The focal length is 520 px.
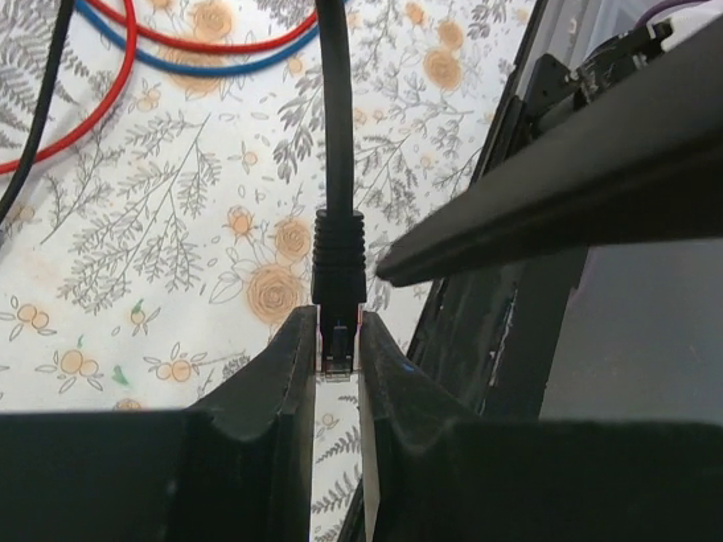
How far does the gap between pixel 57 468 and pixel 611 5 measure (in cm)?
71.9

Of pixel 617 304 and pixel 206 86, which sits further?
pixel 617 304

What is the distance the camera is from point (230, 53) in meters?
0.370

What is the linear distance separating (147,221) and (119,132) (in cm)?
6.1

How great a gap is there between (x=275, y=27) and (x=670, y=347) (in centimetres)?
47.6

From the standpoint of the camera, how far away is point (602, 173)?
0.062 meters

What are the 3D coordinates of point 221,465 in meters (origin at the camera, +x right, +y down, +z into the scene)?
(-0.012, 0.017, 0.045)

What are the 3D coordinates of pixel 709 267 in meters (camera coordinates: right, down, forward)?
(0.382, -0.004, 0.578)

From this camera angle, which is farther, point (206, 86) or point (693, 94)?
point (206, 86)

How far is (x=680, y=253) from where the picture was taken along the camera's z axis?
22.10 inches

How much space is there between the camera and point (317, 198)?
378 mm

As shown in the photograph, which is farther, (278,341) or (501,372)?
(501,372)

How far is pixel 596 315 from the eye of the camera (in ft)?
1.596

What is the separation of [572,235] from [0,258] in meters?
0.314

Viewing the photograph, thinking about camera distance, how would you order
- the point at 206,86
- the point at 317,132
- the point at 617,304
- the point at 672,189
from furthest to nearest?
the point at 617,304
the point at 317,132
the point at 206,86
the point at 672,189

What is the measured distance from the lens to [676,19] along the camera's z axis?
0.339 metres

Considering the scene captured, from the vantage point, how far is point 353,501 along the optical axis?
0.346 m

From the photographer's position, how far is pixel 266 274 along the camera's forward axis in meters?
0.350

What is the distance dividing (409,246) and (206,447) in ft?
0.196

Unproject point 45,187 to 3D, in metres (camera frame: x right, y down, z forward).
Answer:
(-0.188, -0.050, 0.298)

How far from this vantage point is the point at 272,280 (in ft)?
1.151

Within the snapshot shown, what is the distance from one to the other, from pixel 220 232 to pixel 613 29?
52.0cm

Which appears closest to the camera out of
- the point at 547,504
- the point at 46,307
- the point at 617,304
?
the point at 547,504
